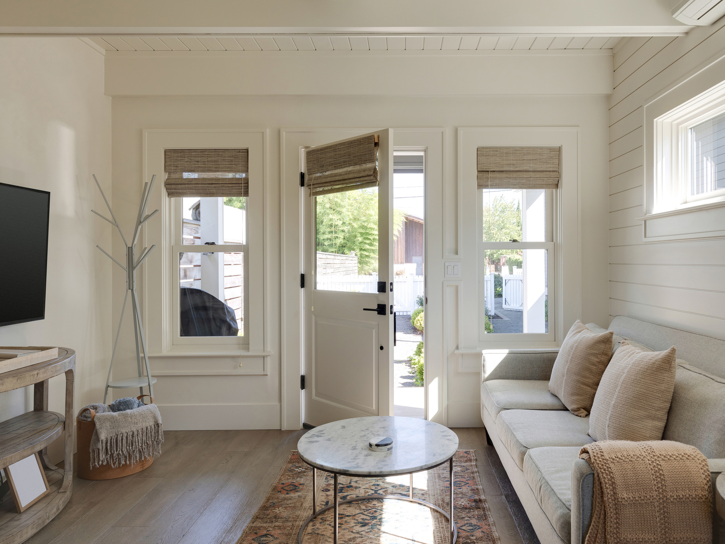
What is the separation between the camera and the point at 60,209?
306 cm

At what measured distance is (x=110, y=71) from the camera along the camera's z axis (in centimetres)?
352

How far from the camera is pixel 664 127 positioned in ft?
9.07

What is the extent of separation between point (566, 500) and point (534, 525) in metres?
0.38

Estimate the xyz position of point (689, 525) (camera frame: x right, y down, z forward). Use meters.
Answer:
(0.97, 0.75, 1.38)

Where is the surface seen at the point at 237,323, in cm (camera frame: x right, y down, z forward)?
(-96, 40, 369)

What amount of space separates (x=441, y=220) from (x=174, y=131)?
2.11 m

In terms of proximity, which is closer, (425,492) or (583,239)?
(425,492)

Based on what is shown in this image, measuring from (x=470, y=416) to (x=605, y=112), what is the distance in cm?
248

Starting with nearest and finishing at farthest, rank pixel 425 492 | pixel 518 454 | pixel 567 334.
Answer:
pixel 518 454 < pixel 425 492 < pixel 567 334

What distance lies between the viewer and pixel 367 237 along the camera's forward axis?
3.34m

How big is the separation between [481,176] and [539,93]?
2.33ft

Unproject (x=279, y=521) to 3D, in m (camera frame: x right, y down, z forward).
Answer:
(-0.40, 1.20, 2.28)

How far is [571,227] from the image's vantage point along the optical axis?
3470mm

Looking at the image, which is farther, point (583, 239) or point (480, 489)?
point (583, 239)

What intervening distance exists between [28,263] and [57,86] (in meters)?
1.19

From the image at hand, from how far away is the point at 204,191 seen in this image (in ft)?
11.9

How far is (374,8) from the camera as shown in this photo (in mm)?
2452

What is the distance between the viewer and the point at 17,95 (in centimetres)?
270

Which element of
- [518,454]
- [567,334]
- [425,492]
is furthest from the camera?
[567,334]

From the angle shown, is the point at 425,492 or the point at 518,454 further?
the point at 425,492

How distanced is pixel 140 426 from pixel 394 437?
1.58 m

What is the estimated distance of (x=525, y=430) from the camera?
2.24 metres
